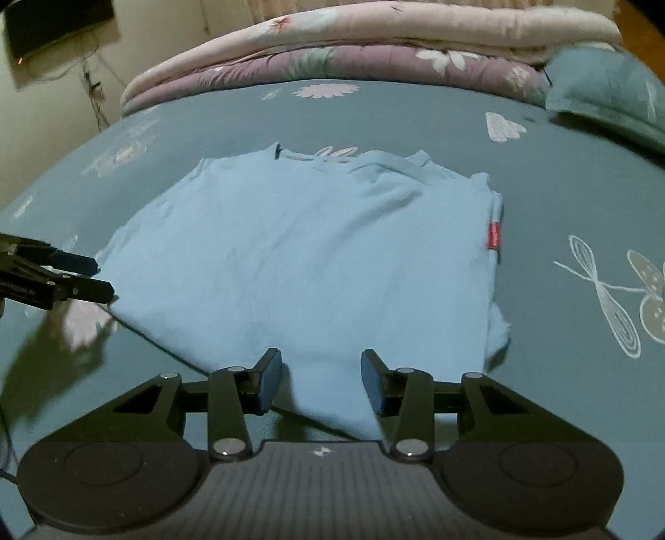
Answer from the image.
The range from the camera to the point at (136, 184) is 41 centimetres.
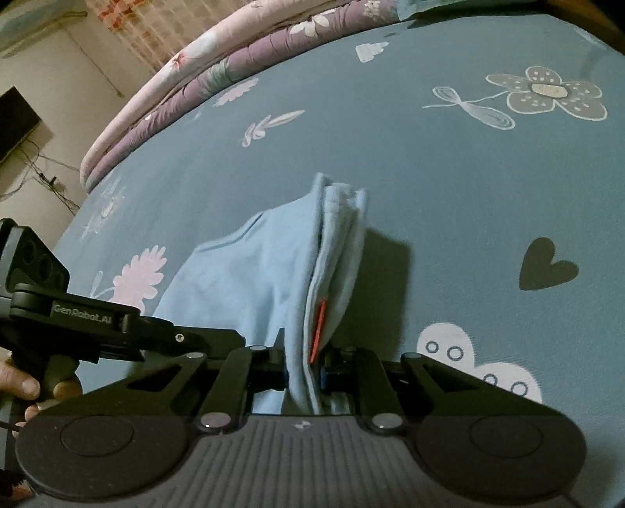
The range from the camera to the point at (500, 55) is 26 centimetres.
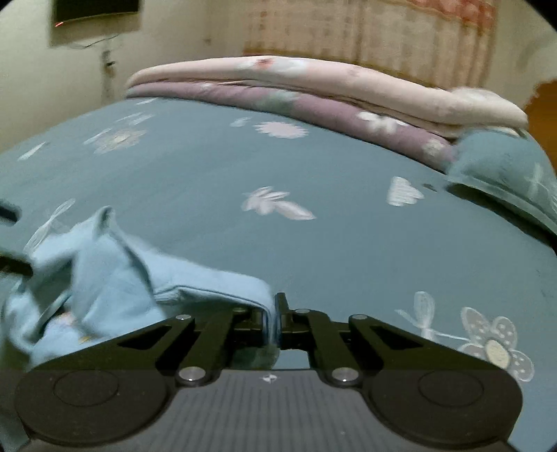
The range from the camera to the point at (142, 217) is 37 centimetres.
